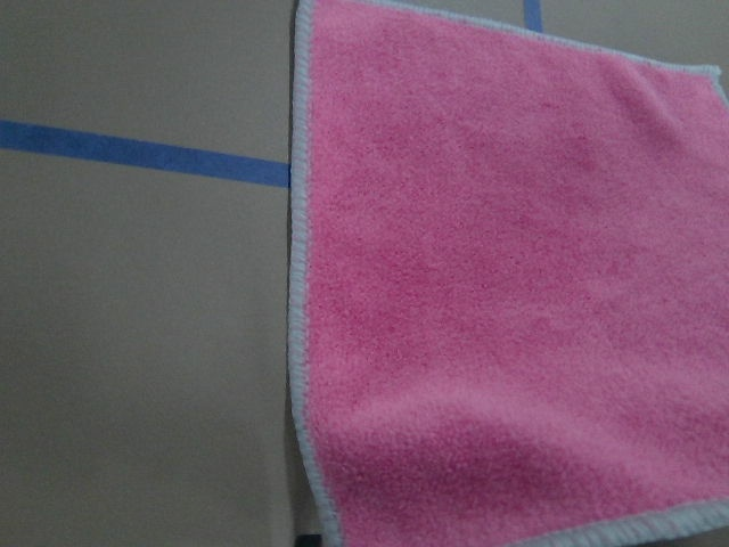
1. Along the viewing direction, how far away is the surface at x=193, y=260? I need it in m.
0.19m
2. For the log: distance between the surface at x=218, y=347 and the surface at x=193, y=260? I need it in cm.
3cm
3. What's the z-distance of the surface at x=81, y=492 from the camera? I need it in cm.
16cm
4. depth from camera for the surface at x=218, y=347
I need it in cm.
18cm
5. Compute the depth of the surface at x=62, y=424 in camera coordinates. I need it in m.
0.16m
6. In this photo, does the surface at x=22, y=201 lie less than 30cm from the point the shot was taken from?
yep
